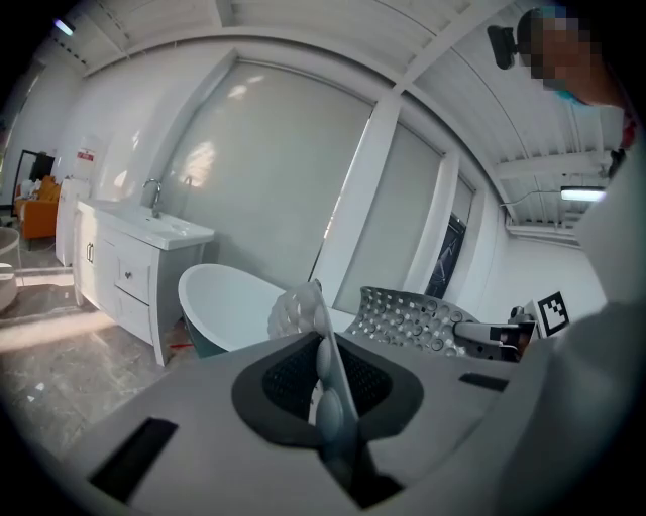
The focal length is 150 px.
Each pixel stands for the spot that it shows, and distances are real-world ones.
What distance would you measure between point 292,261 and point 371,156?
1112 millimetres

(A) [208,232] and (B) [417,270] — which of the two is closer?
(A) [208,232]

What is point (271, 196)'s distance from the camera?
111.4 centimetres

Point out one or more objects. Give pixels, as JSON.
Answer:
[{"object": "mat", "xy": [409, 317]}]

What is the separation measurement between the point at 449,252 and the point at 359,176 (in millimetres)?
1779

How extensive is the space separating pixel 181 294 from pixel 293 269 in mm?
883

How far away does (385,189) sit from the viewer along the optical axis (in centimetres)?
131.5

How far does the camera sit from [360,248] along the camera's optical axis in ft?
4.446

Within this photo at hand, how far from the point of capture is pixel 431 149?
1363mm

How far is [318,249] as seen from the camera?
1.282 metres

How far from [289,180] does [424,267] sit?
1.503 metres

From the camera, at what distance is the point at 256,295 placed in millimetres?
958

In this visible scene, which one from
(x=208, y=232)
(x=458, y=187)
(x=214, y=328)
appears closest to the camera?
(x=214, y=328)

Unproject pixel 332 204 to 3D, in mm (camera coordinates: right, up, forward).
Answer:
(85, 454, 1243)

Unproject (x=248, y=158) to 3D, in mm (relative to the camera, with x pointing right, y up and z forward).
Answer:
(-580, 785, 1015)

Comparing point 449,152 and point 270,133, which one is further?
point 449,152

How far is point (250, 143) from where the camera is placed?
99.2 cm

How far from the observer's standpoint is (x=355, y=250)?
1.346m
